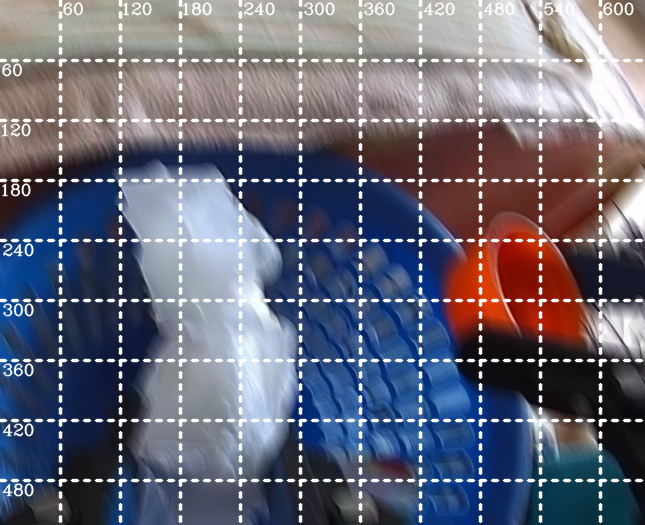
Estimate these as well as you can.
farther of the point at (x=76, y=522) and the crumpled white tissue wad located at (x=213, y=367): The crumpled white tissue wad located at (x=213, y=367)
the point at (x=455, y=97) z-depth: 20.5 cm
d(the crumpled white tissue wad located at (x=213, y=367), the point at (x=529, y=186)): 31.0 cm
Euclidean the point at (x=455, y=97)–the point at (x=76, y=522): 20.6 cm
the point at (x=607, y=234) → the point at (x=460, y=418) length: 63.4 cm
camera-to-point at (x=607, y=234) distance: 72.0 cm
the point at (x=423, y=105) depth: 19.5 cm
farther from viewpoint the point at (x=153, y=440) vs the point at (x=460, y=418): The point at (x=460, y=418)
